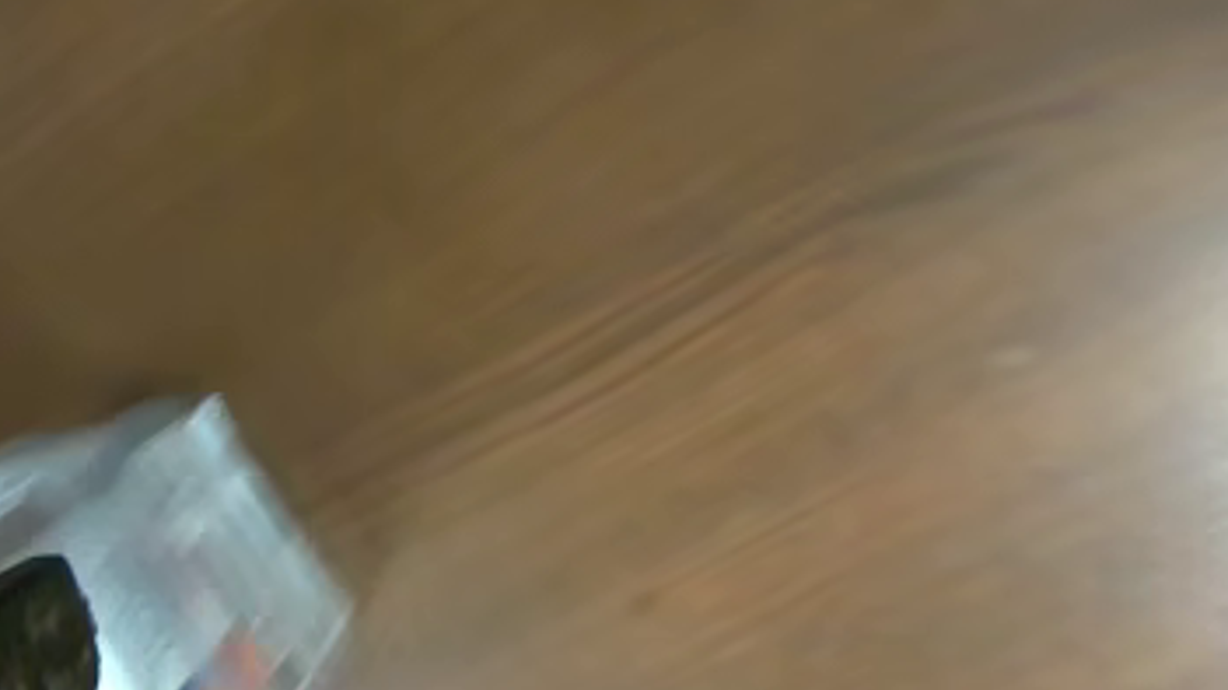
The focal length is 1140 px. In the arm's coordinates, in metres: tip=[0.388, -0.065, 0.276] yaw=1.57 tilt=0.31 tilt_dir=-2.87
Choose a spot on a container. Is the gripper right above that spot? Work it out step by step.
Container: pixel (138, 495)
Spot straight below the gripper: (715, 201)
Offset right in the picture ≈ -0.167 m
Offset up in the picture ≈ -0.082 m
Picture right, in the arm's axes = (cos(yaw), sin(yaw)) = (cos(1.57), sin(1.57)) = (0.001, 1.000)
Picture up, in the arm's axes = (-sin(yaw), cos(yaw)) = (-1.000, 0.001)
Move = offset right × picture right + offset up × picture up = -0.167 × (0.001, 1.000) + (-0.082) × (-1.000, 0.001) = (0.082, -0.167) m
Target = tip + move = (0.388, -0.065) + (0.082, -0.167) = (0.470, -0.232) m
Distance to move = √(0.082² + (-0.167)²) = 0.186 m
Lined up (within 0.02 m)? 0.186 ≥ 0.02, so no
